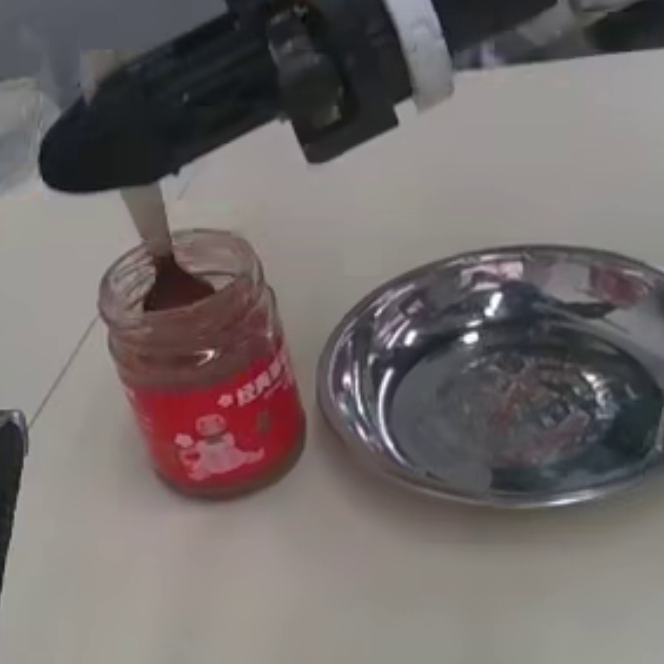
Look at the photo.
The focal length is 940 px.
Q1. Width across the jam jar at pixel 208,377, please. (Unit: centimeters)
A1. 5.4 centimeters.

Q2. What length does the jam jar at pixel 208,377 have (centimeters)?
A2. 9.7 centimeters.

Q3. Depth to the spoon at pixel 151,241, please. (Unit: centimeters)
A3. 29.7 centimeters.

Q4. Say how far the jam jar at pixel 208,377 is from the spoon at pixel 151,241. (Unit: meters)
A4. 0.047 meters.

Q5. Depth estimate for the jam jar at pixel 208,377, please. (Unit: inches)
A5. 11.4 inches.

